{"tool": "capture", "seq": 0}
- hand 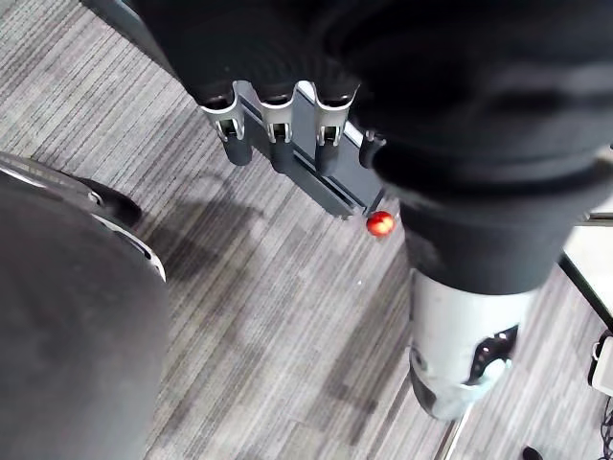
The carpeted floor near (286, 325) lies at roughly 64.0 centimeters from the camera.
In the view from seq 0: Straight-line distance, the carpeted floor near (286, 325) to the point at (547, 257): 60.9 centimeters.
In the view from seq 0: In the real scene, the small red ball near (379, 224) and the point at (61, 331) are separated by 59.8 centimeters, point to point.
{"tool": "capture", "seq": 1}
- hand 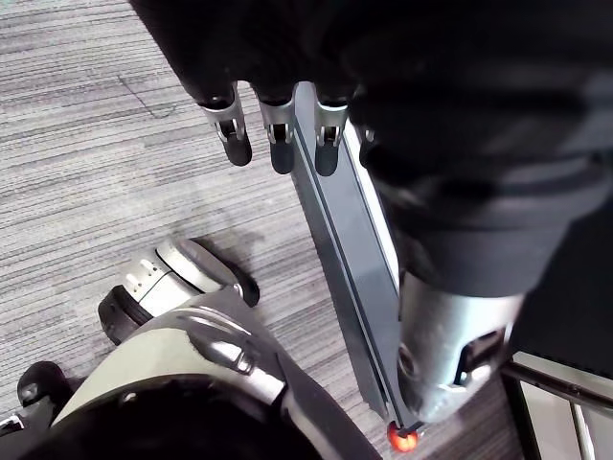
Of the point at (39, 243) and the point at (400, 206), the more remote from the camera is the point at (39, 243).
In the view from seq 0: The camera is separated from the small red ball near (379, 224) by 65.5 centimeters.
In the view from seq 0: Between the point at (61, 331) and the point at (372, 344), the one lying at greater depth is the point at (372, 344).
